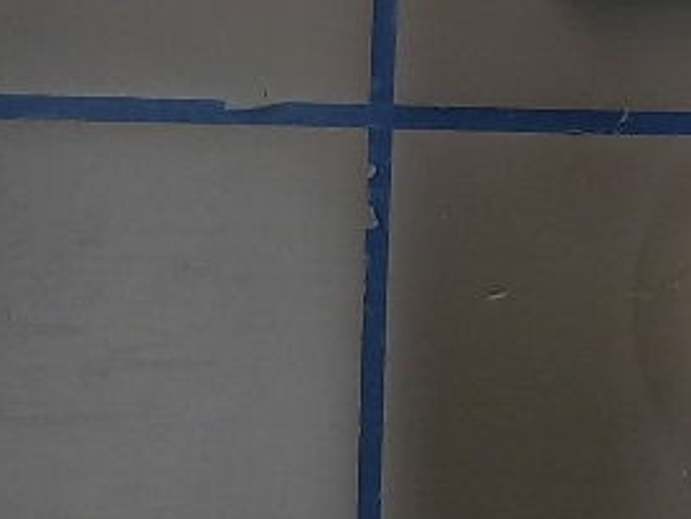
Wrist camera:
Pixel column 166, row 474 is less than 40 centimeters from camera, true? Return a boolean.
False
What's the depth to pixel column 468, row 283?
About 49.0 centimeters.
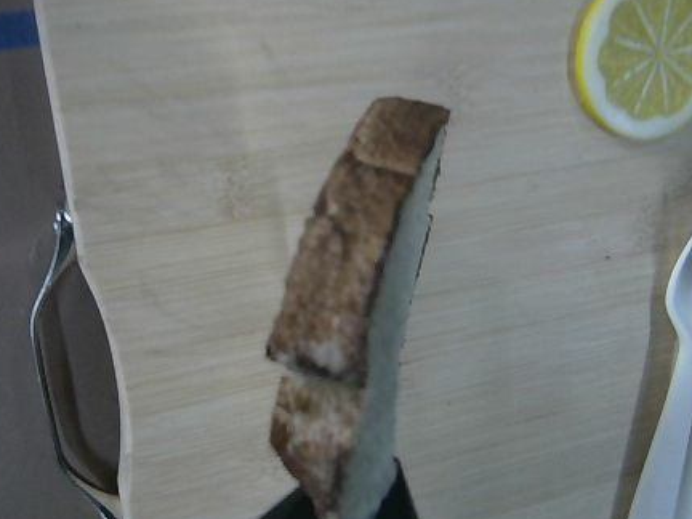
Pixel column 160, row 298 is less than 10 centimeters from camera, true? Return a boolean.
False
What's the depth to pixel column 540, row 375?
About 28.2 centimeters.
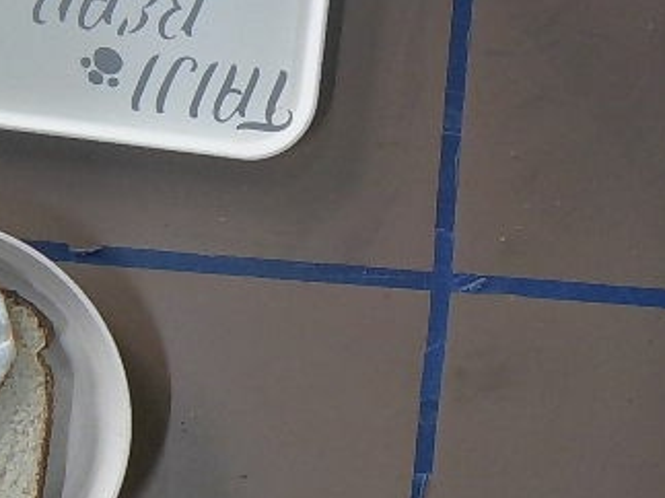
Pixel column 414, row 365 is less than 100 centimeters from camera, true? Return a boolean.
True
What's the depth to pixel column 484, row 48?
About 48.5 centimeters.
